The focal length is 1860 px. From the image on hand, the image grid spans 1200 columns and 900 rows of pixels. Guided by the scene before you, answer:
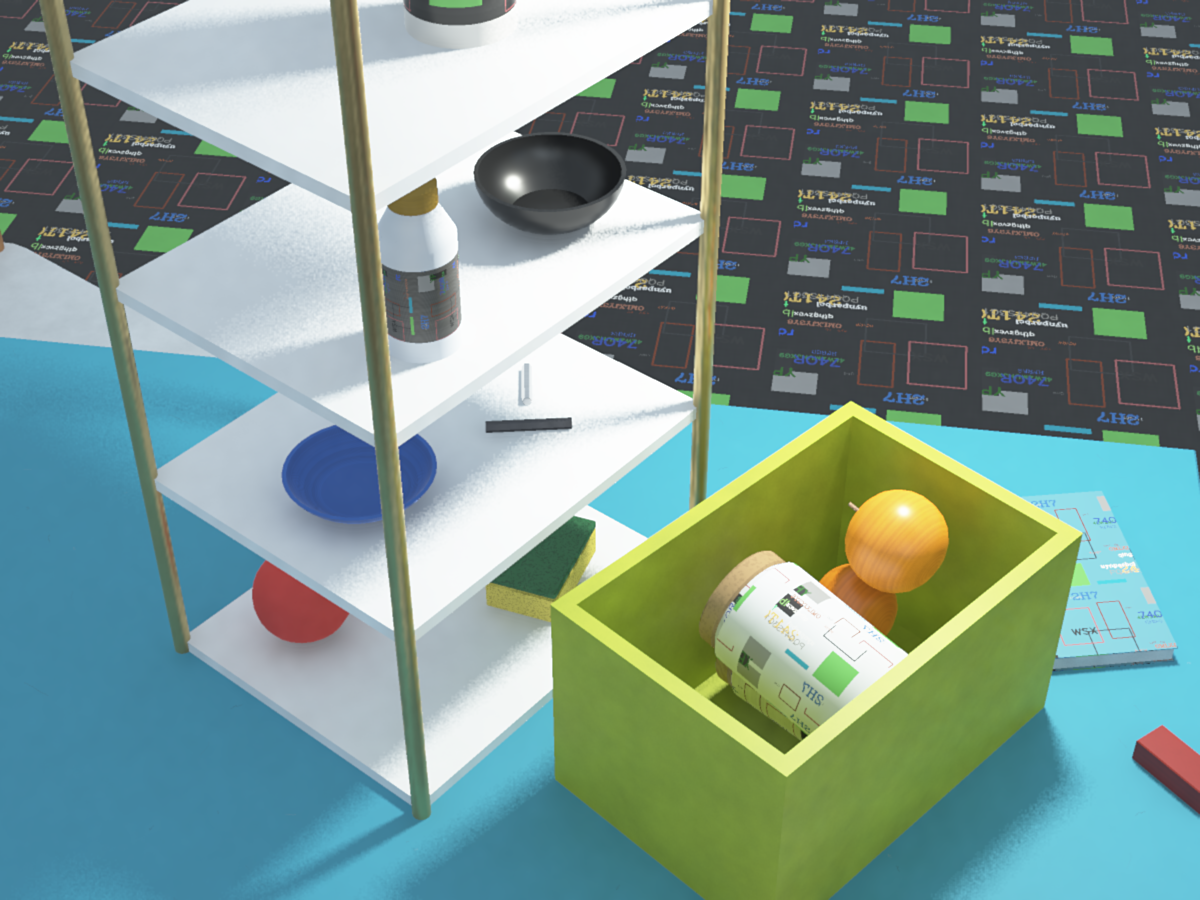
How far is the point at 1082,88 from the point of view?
3.362 meters

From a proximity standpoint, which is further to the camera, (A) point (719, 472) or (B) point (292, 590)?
(A) point (719, 472)

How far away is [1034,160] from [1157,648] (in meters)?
1.933

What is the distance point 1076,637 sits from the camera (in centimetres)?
138.4

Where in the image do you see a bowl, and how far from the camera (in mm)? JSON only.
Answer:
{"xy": [349, 475], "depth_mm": 1283}

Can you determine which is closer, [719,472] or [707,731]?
[707,731]

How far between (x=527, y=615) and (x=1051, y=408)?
1433mm

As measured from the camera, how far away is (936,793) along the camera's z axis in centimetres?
127.3

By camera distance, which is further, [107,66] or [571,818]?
[571,818]

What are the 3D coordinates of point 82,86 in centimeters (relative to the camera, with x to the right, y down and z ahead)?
(-93.8, -65.9, 337.3)

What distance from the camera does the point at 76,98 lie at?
3.600 ft

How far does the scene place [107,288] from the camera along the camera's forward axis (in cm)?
118.2

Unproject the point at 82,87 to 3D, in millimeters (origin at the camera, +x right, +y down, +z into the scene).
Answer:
(-937, -657, 3370)

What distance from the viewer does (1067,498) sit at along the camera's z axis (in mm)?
1505

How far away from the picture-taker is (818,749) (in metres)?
1.096

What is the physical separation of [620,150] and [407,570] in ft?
7.075

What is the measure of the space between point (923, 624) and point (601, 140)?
1.965 meters

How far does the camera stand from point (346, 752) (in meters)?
1.306
